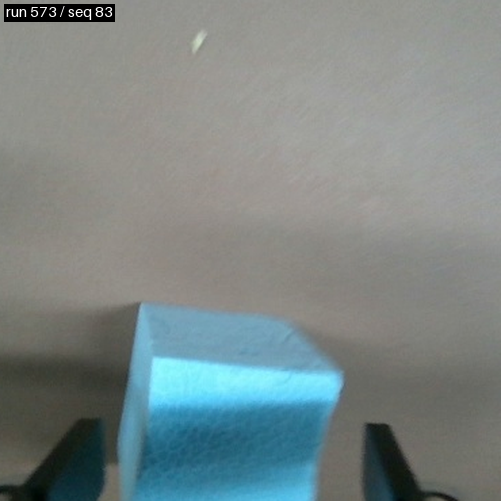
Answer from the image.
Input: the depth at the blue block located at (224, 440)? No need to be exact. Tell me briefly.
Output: 15 centimeters.
